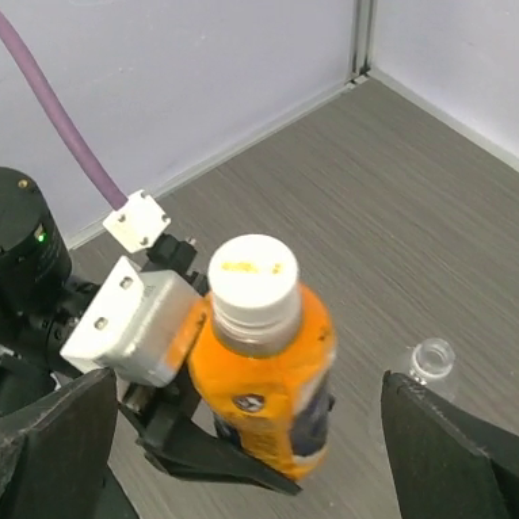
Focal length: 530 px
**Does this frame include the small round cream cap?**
yes

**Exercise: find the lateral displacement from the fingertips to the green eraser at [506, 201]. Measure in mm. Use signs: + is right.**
no green eraser in view

